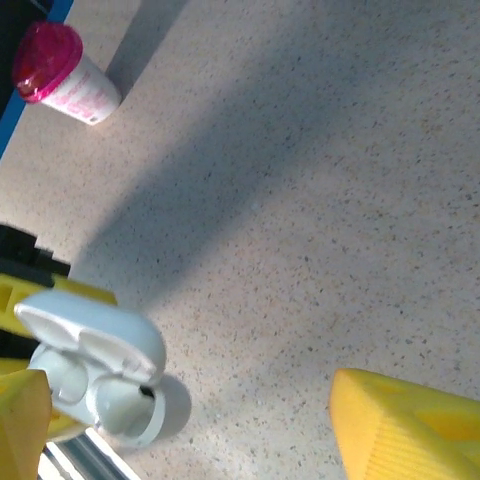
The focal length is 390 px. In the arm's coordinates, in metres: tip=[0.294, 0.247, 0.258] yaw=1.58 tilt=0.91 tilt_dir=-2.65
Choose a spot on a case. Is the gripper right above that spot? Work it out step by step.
Case: pixel (107, 384)
Spot straight below the gripper: (355, 375)
Gap right in the image ≈ -0.035 m
Gap up in the image ≈ 0.000 m
Image right, in the arm's axes = (cos(yaw), sin(yaw)) = (cos(1.58), sin(1.58)) = (-0.009, 1.000)
Image up, in the arm's axes = (-sin(yaw), cos(yaw)) = (-1.000, -0.009)
Move = gap right × image right + gap up × image up = -0.035 × (-0.009, 1.000) + 0.000 × (-1.000, -0.009) = (0.000, -0.035) m
Goal = tip + move = (0.294, 0.247) + (0.000, -0.035) = (0.294, 0.212) m
Distance to move = √(0.000² + (-0.035)²) = 0.035 m
Lined up (within 0.02 m)? 0.035 ≥ 0.02, so no
